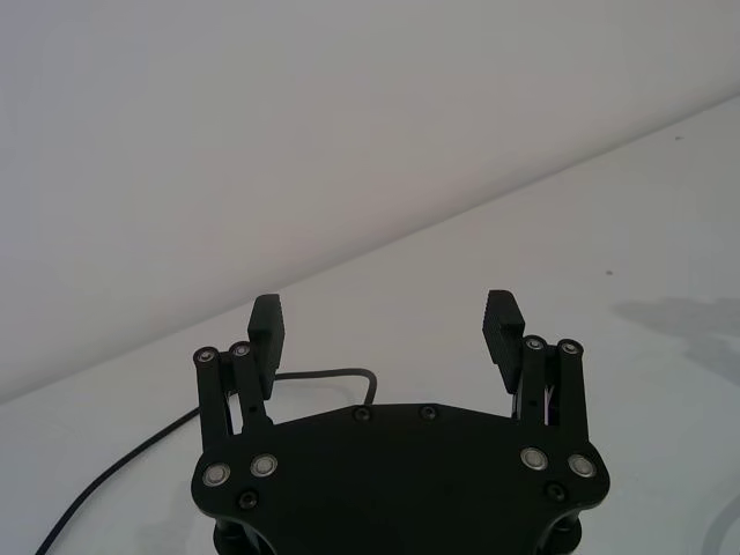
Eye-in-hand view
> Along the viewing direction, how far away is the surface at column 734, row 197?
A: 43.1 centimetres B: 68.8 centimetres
A
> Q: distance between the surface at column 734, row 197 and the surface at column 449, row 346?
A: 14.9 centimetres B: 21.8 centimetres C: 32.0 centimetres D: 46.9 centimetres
C
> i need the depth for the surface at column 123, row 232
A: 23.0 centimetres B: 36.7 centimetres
B
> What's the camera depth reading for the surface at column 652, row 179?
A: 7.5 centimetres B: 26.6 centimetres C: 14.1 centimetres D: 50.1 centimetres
D
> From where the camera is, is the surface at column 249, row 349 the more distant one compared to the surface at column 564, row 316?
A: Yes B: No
B
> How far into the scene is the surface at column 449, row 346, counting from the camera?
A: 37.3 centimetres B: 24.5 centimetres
A
